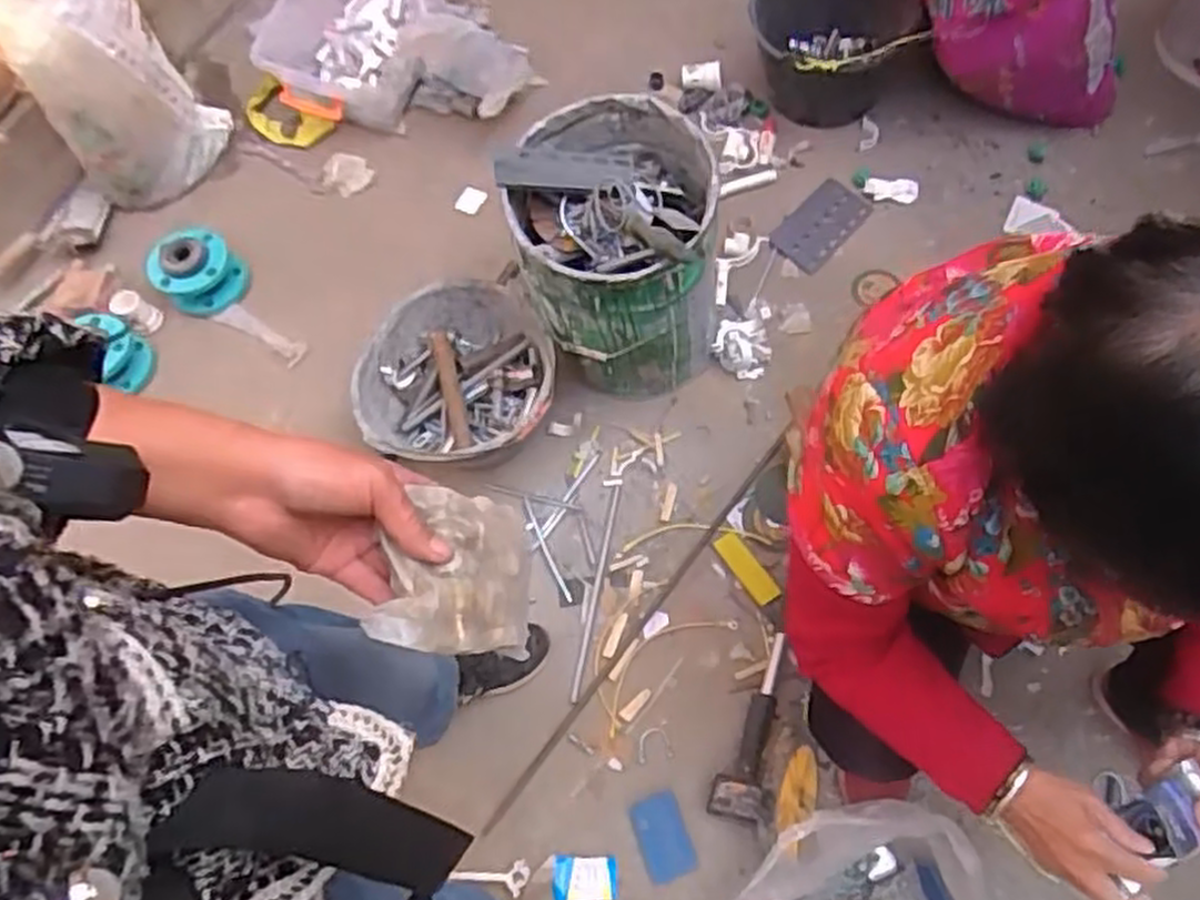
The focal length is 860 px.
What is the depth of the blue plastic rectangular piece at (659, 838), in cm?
112.3
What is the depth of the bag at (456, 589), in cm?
49.4
